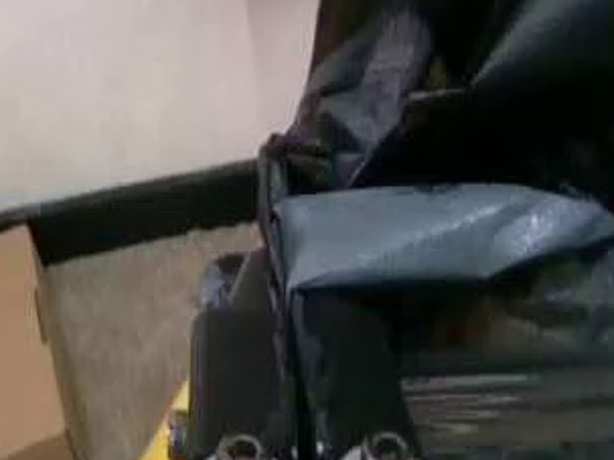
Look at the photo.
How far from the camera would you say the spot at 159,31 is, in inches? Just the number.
20.4
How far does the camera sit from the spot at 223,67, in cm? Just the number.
54.6
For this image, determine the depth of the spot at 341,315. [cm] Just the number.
12.0
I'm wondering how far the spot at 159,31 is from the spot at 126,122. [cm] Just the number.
6.9
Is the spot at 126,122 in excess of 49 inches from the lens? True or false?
false
